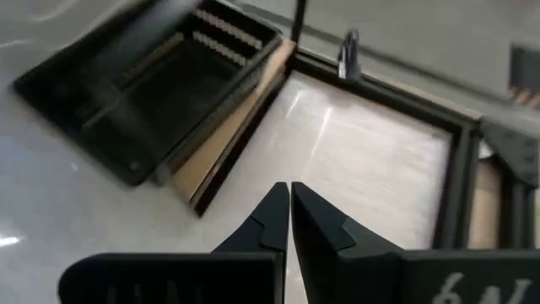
Prompt: Could you estimate how far the black basket @ [144, 93] is from the camera?
Response: 286 mm

Prompt: distance camera the point at [450, 13]
Response: 1512 mm

Prompt: How much more distant than the point at [230, 244] is the point at [391, 157]?
Response: 238 mm

Prompt: So which is further, the point at [469, 118] or the point at [201, 143]?
Response: the point at [469, 118]

Prompt: How far away from the viewer does the point at [327, 72] sit?
Response: 334 mm

Prompt: What's the depth of the point at [460, 75] in this frame?
Response: 1277 mm

